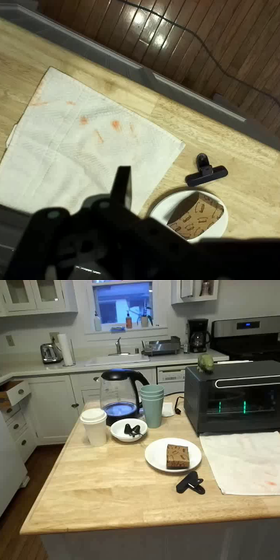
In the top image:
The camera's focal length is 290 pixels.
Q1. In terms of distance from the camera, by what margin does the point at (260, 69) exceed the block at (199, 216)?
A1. by 0.932 m

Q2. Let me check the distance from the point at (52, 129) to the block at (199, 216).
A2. 0.320 m or so.

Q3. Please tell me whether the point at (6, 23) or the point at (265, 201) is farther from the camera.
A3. The farther one is the point at (265, 201).

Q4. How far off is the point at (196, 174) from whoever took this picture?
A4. The depth is 0.558 m.

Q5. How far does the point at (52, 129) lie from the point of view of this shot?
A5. Close to 0.500 m.

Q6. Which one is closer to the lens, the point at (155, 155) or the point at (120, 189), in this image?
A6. The point at (120, 189) is nearer.

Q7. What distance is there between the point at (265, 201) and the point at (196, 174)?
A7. Close to 0.180 m.

